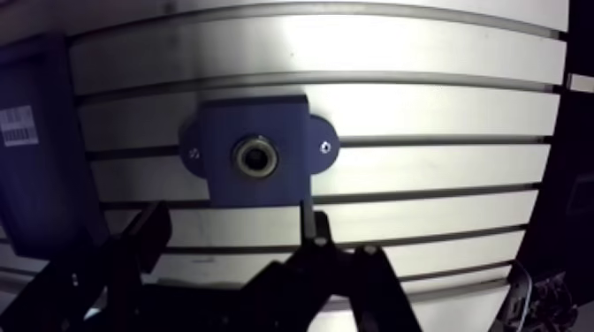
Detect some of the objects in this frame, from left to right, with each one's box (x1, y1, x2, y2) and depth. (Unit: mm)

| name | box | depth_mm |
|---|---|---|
| blue mounting block | [179, 95, 339, 208] | 229 |
| metal ring | [233, 136, 278, 178] | 224 |

